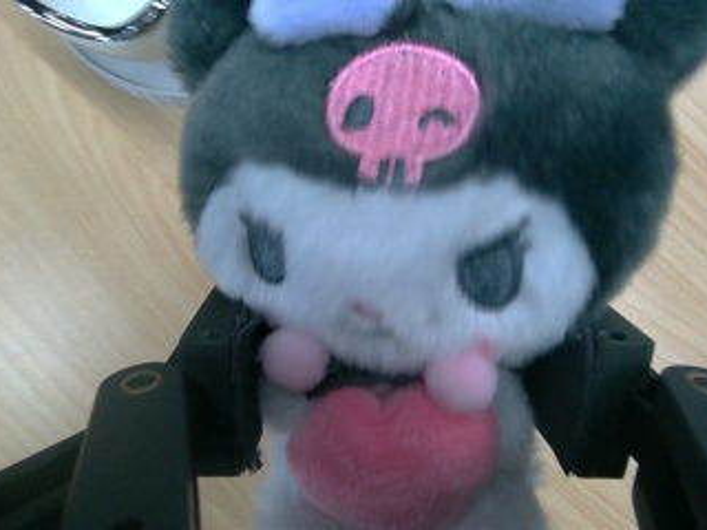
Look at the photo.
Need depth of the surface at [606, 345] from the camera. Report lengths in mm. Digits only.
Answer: 71
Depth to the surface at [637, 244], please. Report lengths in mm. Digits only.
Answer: 66
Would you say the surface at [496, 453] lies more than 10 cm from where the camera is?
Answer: Nope
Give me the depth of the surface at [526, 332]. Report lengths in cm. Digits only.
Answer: 7.0
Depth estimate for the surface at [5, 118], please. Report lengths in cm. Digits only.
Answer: 25.4
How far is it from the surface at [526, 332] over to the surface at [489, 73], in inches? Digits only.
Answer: 1.4
